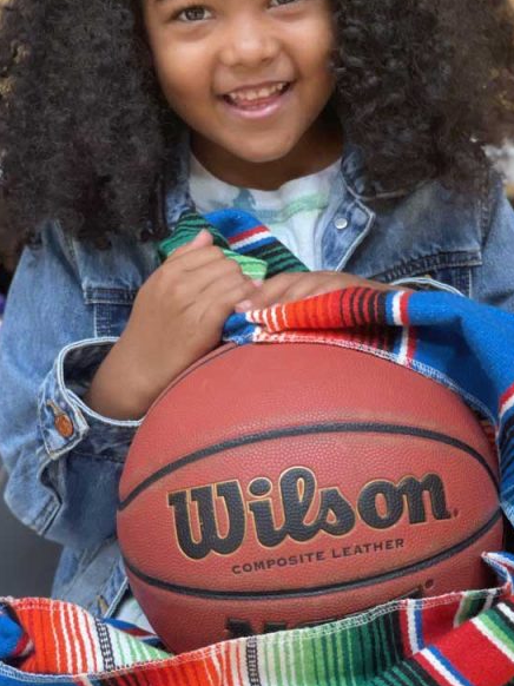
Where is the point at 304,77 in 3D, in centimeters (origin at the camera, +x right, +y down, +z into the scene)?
(5, -28, 158)

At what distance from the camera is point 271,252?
1568mm

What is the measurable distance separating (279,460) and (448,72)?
1.79 feet

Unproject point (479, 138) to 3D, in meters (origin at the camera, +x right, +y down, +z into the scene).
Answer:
(0.25, -0.23, 1.69)

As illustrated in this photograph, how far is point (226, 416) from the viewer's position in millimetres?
1333

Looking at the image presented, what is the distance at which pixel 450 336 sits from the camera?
4.70ft

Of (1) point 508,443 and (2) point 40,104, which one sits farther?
(2) point 40,104

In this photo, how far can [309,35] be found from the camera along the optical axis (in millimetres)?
1565

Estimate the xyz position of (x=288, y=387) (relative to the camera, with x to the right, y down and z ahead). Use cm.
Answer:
(3, 4, 133)

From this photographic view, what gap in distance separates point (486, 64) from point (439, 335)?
414mm

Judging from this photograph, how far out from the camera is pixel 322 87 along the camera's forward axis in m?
1.61

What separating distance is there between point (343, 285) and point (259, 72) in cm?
25

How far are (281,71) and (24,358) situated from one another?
43cm

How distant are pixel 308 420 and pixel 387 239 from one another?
0.42m

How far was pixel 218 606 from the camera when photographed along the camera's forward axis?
1.32m

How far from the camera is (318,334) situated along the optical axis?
1.41 metres

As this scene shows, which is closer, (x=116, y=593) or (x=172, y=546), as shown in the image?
(x=172, y=546)

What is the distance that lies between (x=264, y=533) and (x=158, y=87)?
0.59 m

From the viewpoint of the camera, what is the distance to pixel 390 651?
1.30m

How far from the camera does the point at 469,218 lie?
168 centimetres

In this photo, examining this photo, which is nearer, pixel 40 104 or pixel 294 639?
pixel 294 639
